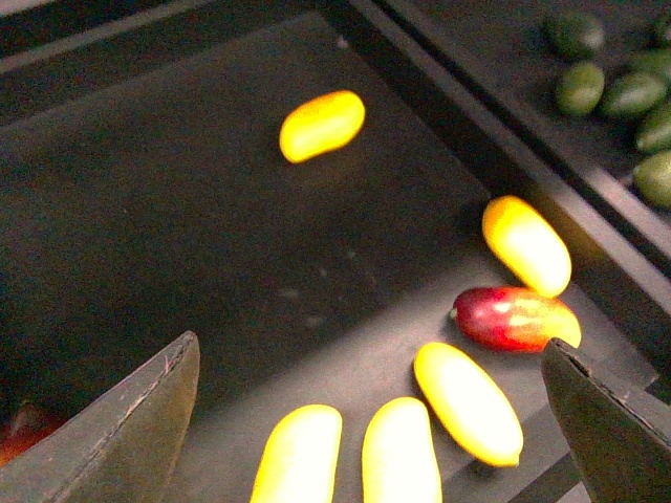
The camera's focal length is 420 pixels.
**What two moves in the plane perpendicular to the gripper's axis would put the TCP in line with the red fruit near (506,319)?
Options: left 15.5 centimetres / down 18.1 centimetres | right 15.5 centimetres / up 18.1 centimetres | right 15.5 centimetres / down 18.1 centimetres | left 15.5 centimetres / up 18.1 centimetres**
right 15.5 centimetres / down 18.1 centimetres

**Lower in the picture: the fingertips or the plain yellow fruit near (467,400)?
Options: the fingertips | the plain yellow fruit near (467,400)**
the plain yellow fruit near (467,400)

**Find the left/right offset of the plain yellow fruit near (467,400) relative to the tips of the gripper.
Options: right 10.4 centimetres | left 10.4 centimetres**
right 10.4 centimetres

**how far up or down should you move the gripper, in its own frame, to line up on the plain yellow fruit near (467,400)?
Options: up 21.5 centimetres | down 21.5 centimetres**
down 21.5 centimetres

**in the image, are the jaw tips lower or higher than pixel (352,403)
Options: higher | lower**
higher

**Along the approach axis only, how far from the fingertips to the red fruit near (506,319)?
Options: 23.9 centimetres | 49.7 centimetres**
23.9 centimetres

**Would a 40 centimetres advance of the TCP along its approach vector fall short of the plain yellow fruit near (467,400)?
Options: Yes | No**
No

